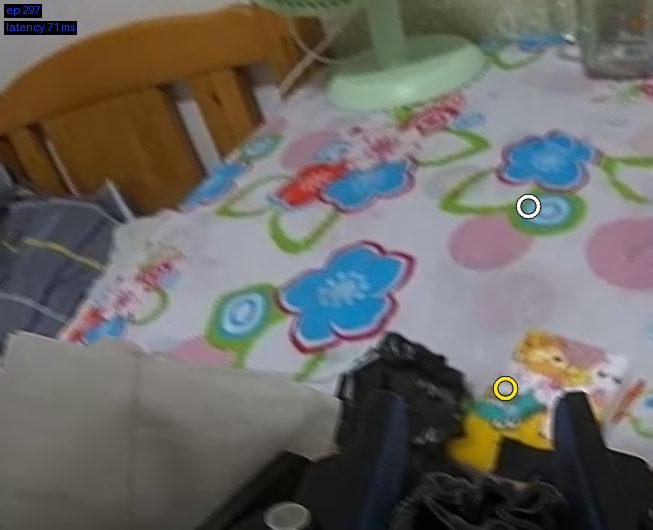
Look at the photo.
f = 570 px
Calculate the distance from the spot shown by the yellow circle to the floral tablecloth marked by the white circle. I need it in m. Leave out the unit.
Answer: 0.165
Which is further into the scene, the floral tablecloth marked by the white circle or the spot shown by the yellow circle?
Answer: floral tablecloth marked by the white circle
